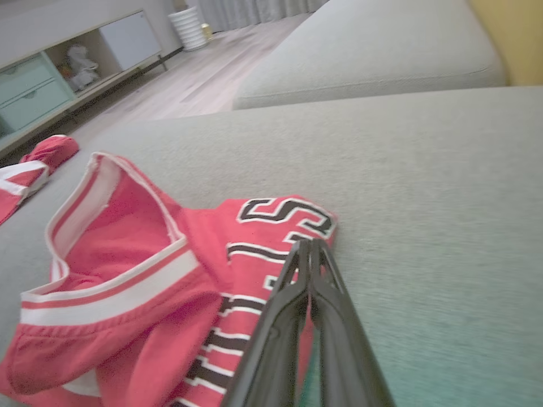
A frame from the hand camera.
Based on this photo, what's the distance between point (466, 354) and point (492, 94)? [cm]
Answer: Roughly 29.5 cm
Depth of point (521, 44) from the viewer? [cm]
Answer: Roughly 43.4 cm
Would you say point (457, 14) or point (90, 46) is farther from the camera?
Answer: Point (90, 46)
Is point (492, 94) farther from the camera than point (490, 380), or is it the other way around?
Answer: Point (492, 94)
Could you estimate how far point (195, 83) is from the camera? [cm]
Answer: Roughly 220.9 cm
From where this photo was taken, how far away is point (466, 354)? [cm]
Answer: Roughly 11.9 cm
